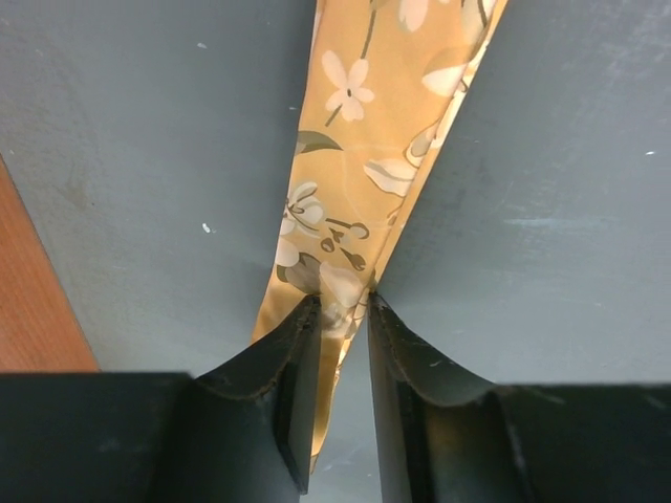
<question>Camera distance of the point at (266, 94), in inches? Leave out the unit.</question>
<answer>4</answer>
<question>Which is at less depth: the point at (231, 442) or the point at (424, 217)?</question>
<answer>point at (231, 442)</answer>
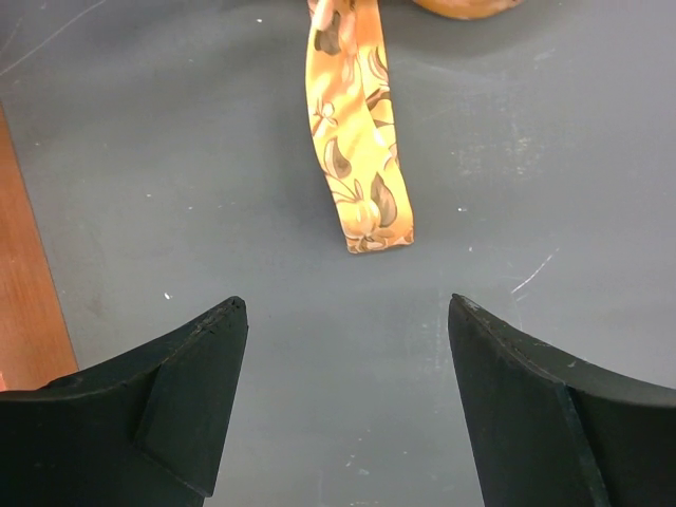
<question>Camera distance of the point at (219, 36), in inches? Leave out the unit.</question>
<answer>9</answer>
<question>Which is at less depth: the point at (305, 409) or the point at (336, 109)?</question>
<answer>point at (336, 109)</answer>
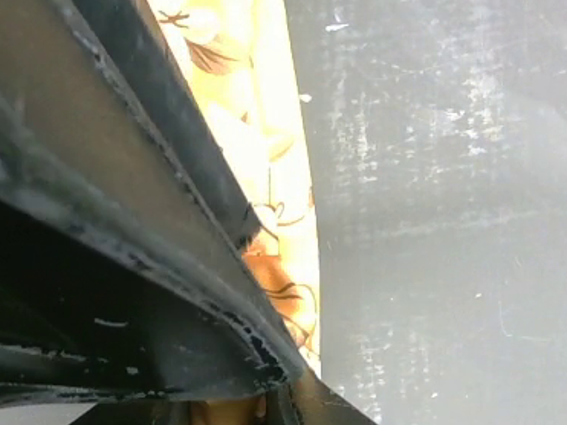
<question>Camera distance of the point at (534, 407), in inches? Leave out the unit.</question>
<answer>6</answer>
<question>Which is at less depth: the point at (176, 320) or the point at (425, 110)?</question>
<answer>point at (176, 320)</answer>
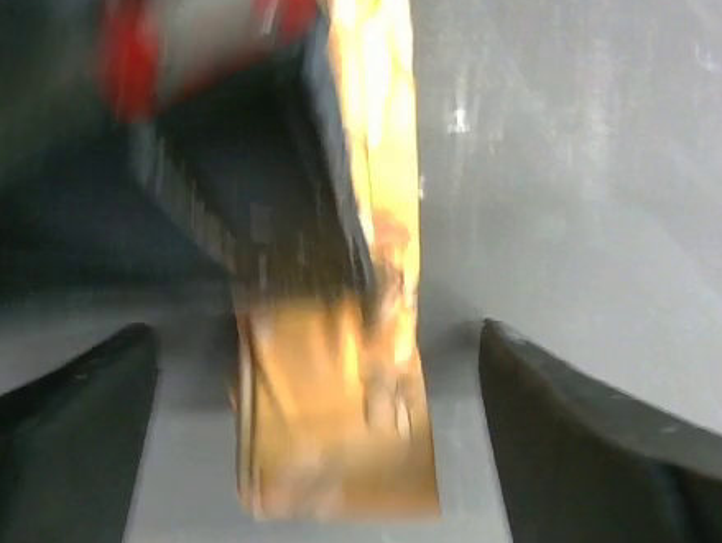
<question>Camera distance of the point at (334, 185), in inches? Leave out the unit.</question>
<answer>4</answer>
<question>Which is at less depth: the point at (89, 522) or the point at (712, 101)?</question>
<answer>point at (89, 522)</answer>
